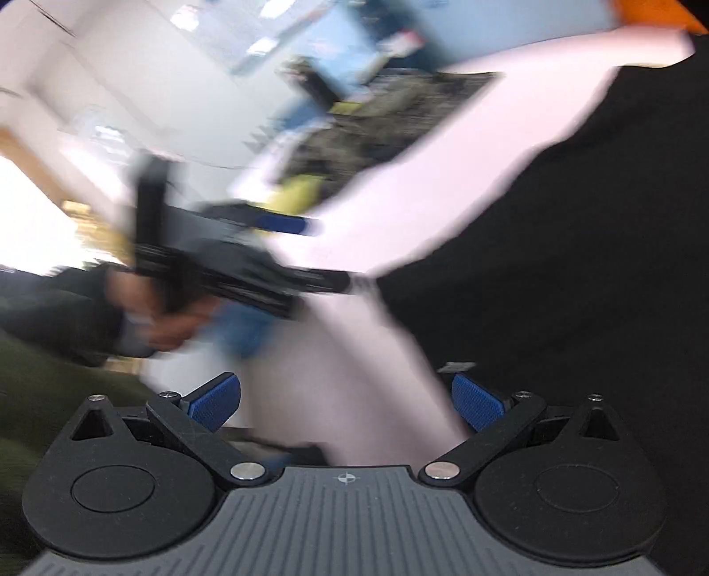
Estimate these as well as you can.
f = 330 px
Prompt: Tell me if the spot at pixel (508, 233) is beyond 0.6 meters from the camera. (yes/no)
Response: No.

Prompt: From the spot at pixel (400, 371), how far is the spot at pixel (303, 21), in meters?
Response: 2.794 meters.

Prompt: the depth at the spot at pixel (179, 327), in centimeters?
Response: 25.5 centimeters.

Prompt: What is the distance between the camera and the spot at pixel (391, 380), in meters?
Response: 0.230 meters.

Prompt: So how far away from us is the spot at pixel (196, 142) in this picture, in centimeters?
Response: 218.8 centimeters.

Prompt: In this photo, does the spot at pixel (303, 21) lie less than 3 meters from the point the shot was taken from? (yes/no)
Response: Yes.

